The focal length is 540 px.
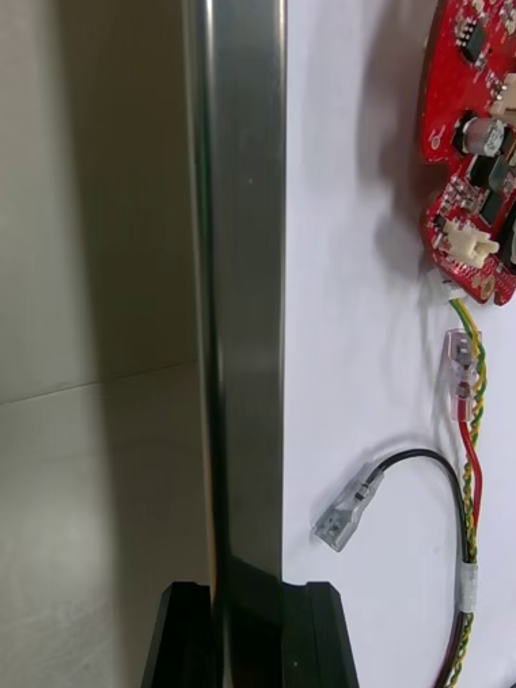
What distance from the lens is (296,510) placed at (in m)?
0.148

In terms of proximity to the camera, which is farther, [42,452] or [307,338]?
[307,338]

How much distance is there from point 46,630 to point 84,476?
0.037 meters

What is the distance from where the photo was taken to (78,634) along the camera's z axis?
0.387 ft

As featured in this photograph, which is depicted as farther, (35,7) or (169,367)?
(169,367)

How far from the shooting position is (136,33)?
0.085 m

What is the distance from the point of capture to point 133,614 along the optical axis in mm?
125

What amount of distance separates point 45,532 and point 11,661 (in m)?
0.031

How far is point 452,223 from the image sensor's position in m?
0.128

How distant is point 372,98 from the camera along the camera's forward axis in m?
0.114

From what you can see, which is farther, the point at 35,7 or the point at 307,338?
the point at 307,338

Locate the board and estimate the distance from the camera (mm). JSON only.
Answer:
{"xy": [511, 107], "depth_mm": 122}

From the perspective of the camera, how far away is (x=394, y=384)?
15.6 cm

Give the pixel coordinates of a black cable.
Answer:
(416, 453)

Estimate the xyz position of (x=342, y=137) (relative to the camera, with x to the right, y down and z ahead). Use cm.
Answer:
(1.8, -4.4, 11.3)

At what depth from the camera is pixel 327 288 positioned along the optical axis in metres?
0.125

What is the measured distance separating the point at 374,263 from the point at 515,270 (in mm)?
47

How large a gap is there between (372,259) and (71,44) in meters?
0.079

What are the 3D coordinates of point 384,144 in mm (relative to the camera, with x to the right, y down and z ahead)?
(29, -45, 120)
